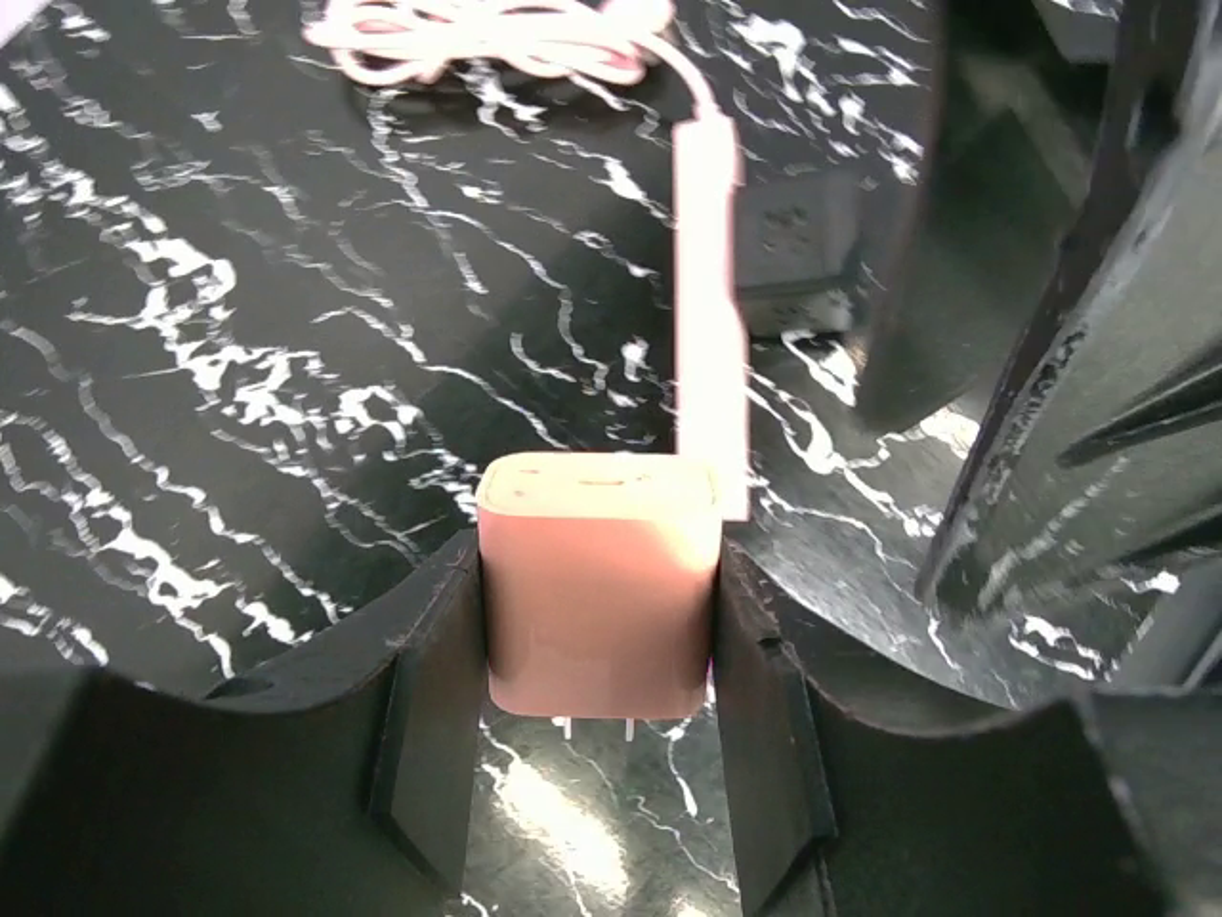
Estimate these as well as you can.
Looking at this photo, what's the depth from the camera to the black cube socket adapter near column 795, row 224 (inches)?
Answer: Roughly 13.4 in.
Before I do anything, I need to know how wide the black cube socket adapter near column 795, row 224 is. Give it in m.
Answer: Roughly 0.054 m.
